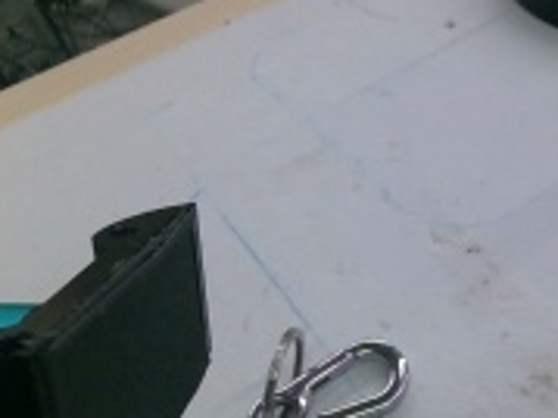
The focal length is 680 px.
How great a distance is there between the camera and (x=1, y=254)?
28.9cm

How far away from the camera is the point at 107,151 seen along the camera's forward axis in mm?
319

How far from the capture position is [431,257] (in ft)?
0.75

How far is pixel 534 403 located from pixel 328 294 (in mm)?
77

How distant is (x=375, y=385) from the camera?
0.20 m

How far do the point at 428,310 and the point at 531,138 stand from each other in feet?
0.29

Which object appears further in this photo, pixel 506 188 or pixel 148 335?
pixel 506 188

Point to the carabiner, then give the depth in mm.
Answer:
(328,391), 205 mm

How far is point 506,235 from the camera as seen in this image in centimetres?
22.5

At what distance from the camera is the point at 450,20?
324 millimetres

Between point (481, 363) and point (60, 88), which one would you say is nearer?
point (481, 363)

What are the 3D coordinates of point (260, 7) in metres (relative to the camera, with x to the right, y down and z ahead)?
(-0.009, -0.109, 0.376)

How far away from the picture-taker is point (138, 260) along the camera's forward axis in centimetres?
7.7

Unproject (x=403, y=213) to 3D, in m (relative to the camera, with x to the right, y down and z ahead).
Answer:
(0.046, 0.002, 0.245)

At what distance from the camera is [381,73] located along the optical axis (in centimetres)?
30.7

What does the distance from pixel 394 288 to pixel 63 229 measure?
5.48 inches

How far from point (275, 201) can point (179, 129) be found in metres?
0.07

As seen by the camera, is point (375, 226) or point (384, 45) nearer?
point (375, 226)
